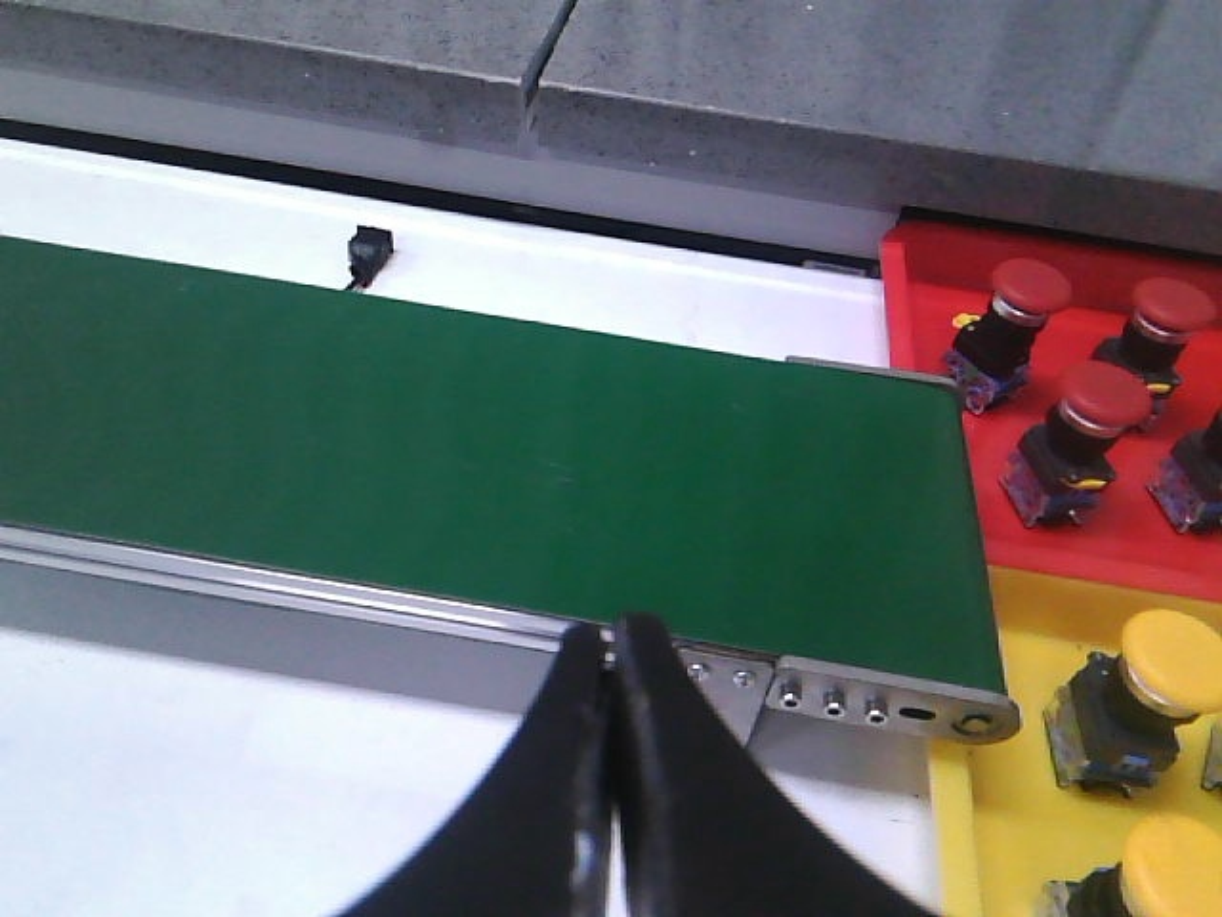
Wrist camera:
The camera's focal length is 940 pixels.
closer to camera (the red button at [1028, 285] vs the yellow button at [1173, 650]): The yellow button
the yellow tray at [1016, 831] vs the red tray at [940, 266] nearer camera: The yellow tray
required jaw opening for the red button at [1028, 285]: 36 mm
